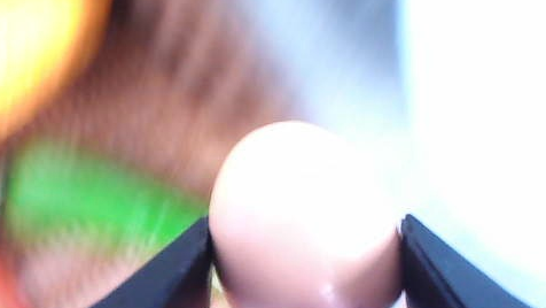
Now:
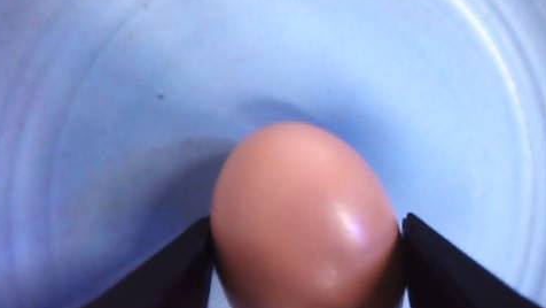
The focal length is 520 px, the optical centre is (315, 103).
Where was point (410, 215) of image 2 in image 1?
on the gripper
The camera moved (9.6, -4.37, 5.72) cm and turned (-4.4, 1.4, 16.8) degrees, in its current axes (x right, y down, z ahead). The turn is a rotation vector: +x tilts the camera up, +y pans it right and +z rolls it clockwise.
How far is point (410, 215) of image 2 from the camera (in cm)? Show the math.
Same point in image 1: it moves with the camera, so can't triangulate
Estimated depth ~ 12.5 cm
